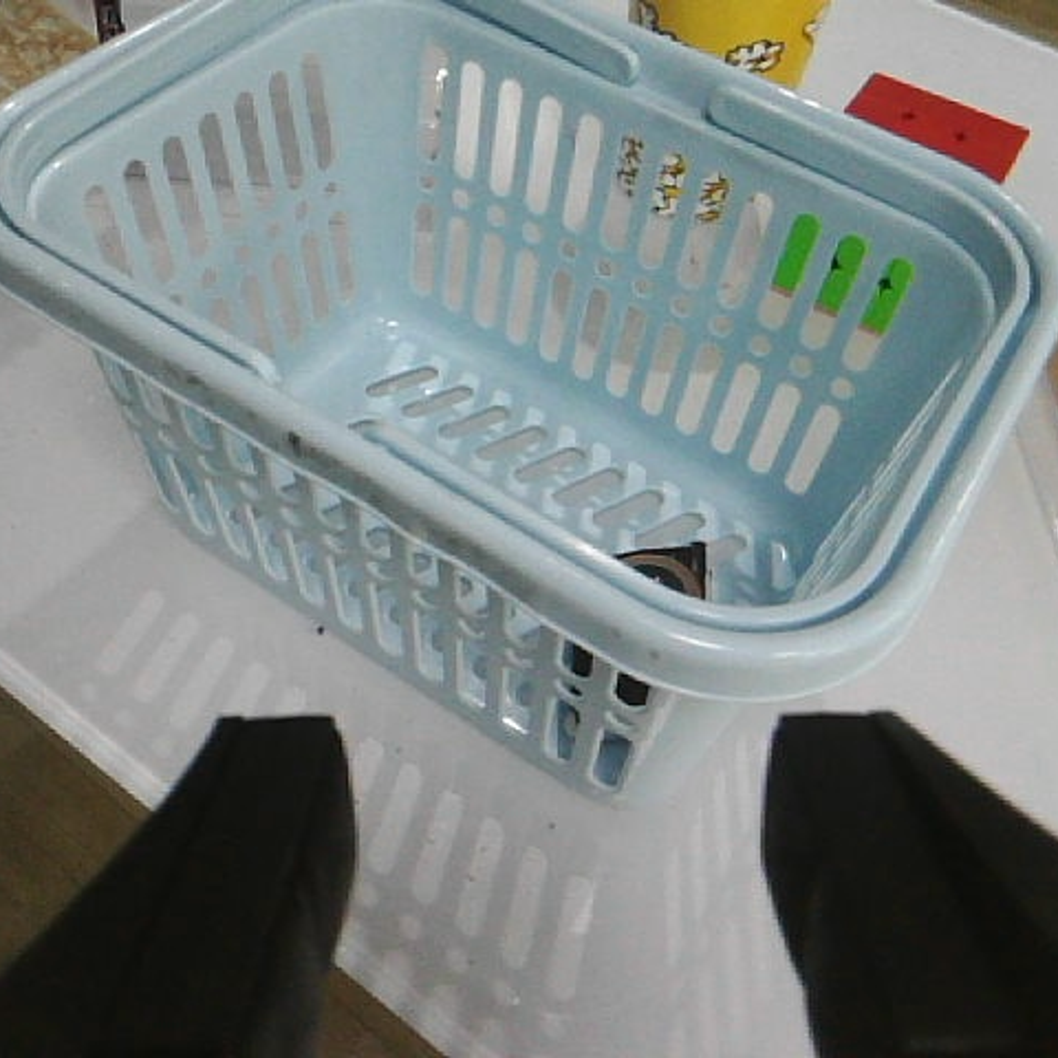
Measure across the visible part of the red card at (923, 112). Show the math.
Real size: about 8.5 cm
Endpoints: (865, 86), (1017, 156)
Size in pixels = sqrt((1017 - 865)^2 + (156 - 86)^2) = 167 px
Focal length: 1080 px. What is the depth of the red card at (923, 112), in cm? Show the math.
Distance from the camera = focal length * real size / size in pixels = 1080 * 8.5 / 167 = 55.0 cm
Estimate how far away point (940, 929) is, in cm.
8.1
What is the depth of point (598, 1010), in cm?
37.7
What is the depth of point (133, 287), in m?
0.308
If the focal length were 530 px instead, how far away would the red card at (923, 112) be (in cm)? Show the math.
Distance from the camera = focal length * real size / size in pixels = 530 * 8.5 / 167 = 27.0 cm
